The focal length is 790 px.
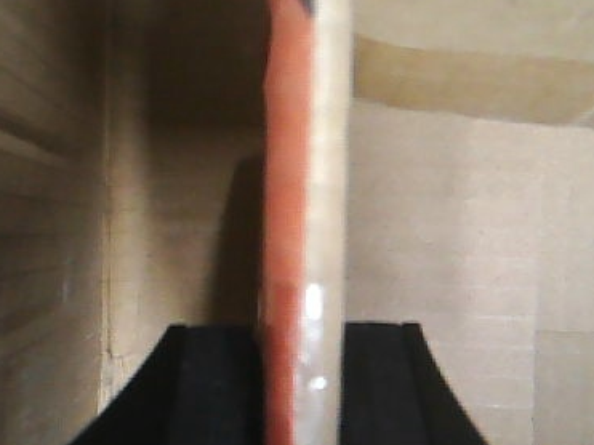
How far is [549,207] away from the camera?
11.04 inches

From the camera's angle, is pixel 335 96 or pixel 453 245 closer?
pixel 335 96

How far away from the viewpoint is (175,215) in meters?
0.265

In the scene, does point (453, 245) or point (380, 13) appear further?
point (453, 245)

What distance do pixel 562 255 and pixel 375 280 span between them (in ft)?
0.219

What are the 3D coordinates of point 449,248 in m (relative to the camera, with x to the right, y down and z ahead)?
(0.052, 0.009, 0.276)

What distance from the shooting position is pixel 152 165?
0.264 m

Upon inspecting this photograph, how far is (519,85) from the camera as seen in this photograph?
6.23 inches

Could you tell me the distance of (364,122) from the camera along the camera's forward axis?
0.268 m

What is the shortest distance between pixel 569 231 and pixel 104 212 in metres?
0.159

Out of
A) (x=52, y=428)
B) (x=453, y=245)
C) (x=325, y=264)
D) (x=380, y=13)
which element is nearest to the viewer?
(x=325, y=264)

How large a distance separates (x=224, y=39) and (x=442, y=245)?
4.02 inches

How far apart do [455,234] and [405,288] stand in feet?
0.083

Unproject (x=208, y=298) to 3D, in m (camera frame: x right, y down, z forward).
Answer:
(-0.029, 0.025, 0.267)

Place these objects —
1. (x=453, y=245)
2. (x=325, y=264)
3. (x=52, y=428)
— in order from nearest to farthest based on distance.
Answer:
(x=325, y=264) < (x=52, y=428) < (x=453, y=245)

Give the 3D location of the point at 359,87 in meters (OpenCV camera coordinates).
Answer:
(0.014, -0.030, 0.174)

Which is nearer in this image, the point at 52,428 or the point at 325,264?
the point at 325,264

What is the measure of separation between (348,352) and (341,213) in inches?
0.98

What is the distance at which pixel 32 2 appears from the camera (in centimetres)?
16.8

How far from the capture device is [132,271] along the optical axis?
26.4 centimetres

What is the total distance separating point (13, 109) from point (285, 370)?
0.105 m

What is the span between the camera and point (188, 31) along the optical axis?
0.262m

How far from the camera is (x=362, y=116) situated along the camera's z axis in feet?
0.878
